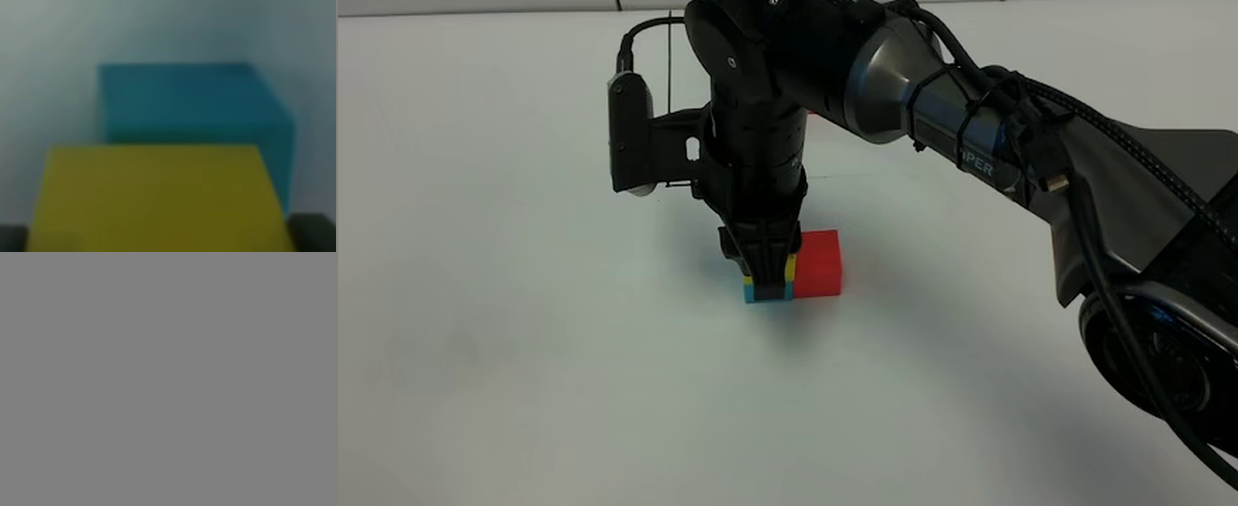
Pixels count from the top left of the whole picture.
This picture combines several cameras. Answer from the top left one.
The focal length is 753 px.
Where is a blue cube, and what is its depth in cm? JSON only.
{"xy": [191, 103], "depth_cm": 16.9}
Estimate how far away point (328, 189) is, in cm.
20.6
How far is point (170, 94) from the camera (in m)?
0.173
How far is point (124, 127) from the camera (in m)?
0.158
